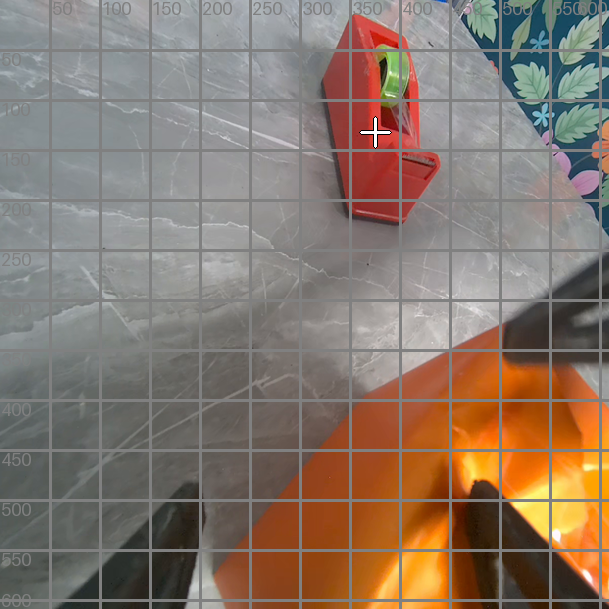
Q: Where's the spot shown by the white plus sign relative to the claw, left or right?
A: Right
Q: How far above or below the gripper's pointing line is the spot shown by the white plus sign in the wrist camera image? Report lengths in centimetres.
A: Up: 8.3 centimeters
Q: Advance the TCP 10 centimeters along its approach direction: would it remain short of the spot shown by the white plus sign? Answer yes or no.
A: Yes
